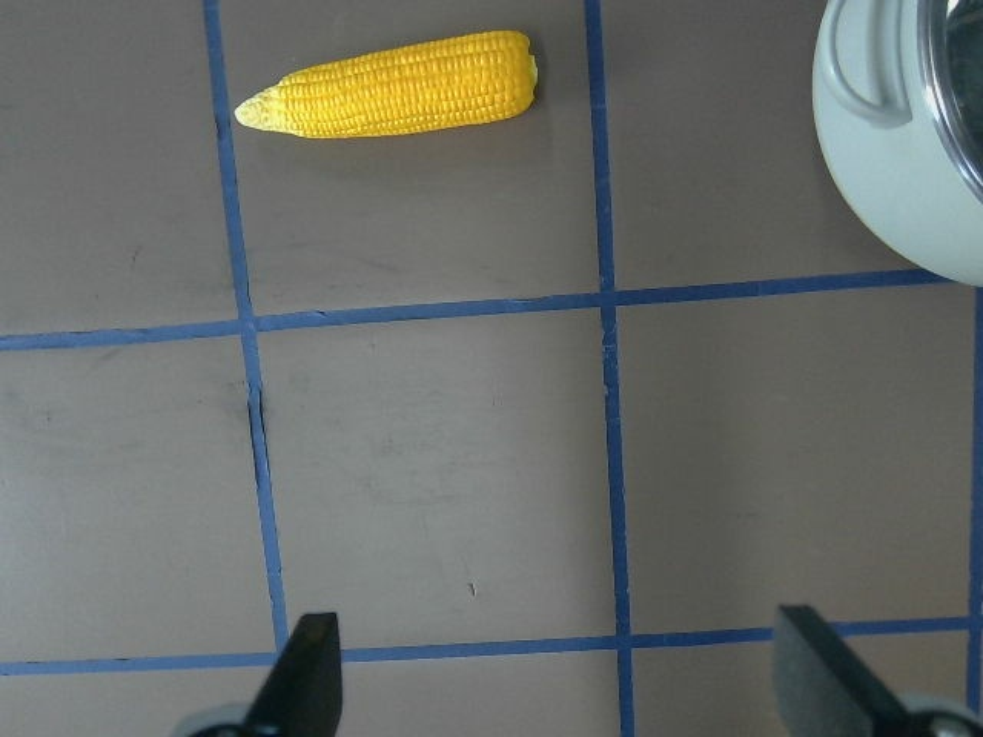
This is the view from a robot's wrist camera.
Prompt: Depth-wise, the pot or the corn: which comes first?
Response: The pot, I think.

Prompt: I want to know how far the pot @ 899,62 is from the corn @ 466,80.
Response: That's roughly 22.0 centimetres.

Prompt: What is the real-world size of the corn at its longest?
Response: That's around 18.2 centimetres.

